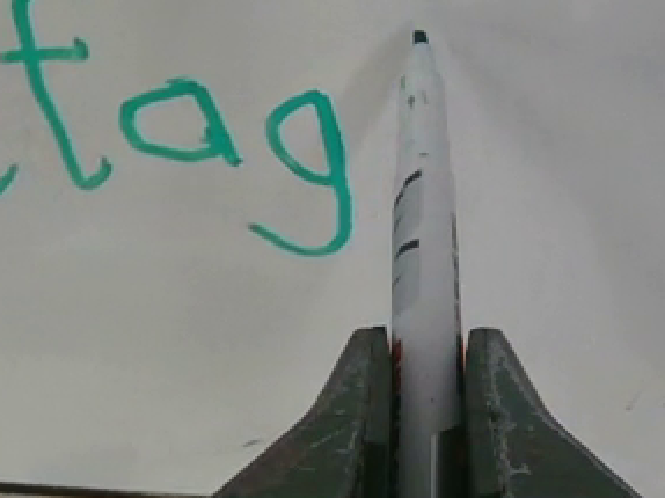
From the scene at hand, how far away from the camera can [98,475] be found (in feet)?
1.06

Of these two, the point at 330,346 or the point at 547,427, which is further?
the point at 330,346

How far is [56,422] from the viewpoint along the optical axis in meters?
0.30

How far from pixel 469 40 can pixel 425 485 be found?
114mm

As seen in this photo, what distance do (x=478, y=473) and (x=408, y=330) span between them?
4.4 cm

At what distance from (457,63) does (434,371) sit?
0.306 feet

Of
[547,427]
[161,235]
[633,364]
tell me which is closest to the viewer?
[547,427]

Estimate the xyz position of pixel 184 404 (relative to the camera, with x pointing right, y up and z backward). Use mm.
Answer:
(-40, -43, -291)

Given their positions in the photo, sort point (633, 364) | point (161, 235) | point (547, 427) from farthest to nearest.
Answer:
point (633, 364), point (161, 235), point (547, 427)

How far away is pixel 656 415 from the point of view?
27.8cm

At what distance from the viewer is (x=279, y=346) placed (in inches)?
10.54

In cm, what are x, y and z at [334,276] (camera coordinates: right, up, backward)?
(0.1, -0.7, -24.4)

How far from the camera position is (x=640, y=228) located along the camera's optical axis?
8.75 inches

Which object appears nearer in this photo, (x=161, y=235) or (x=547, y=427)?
(x=547, y=427)

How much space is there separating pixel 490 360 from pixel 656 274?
130 millimetres

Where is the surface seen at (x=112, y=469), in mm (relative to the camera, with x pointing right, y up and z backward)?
(-66, -67, -320)

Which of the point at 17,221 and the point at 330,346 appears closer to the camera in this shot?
the point at 17,221

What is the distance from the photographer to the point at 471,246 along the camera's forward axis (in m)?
0.23

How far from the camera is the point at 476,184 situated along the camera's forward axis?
21.7 centimetres

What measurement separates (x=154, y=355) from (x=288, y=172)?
3.12 inches

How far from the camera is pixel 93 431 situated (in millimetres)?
305

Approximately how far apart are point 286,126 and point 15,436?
5.95 inches

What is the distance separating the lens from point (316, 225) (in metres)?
0.23
